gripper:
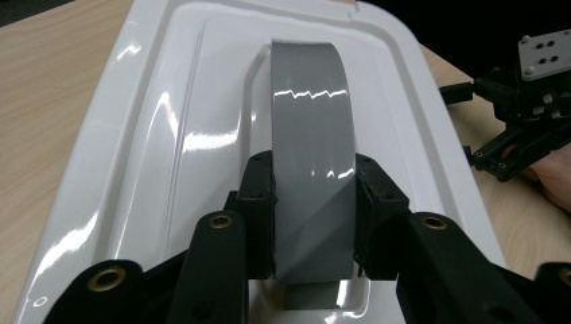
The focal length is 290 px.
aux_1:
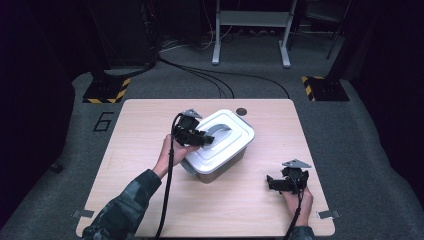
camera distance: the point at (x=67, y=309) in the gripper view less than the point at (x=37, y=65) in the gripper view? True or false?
True
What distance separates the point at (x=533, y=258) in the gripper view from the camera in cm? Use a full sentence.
The z-distance from the camera to the point at (x=533, y=258) in the gripper view is 29.3 cm.
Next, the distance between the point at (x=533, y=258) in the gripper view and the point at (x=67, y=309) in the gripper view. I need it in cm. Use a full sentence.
In the real scene, the point at (x=533, y=258) in the gripper view and the point at (x=67, y=309) in the gripper view are separated by 38.4 cm, point to point.
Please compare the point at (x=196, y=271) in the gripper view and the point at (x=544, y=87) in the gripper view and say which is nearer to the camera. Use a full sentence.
Of the point at (x=196, y=271) in the gripper view and the point at (x=544, y=87) in the gripper view, the camera is closer to the point at (x=196, y=271) in the gripper view.
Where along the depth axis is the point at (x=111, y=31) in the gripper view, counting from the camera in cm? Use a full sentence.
Seen from the camera, the point at (x=111, y=31) in the gripper view lies at a depth of 31.8 cm.
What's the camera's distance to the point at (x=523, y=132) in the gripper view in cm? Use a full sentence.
The distance from the camera to the point at (x=523, y=132) in the gripper view is 28.2 cm.
